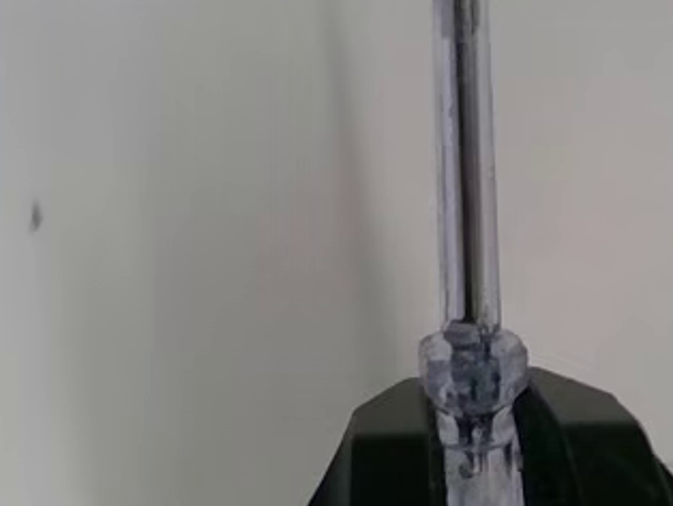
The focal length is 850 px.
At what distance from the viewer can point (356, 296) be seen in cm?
17.4

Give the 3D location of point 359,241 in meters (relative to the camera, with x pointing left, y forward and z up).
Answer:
(-0.005, 0.174, 0.002)

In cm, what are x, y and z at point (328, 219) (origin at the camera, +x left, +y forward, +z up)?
(0.1, 17.7, 0.7)

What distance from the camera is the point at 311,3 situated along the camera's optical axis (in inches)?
6.97

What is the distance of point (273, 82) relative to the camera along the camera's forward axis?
0.602 feet

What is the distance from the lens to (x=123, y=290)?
0.672 feet

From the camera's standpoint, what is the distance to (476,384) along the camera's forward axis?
90 mm

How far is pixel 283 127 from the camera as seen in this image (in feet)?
0.599

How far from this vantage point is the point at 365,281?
0.173 metres

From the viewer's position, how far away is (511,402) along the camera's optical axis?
0.295 feet

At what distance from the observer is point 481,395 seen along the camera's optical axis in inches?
3.54
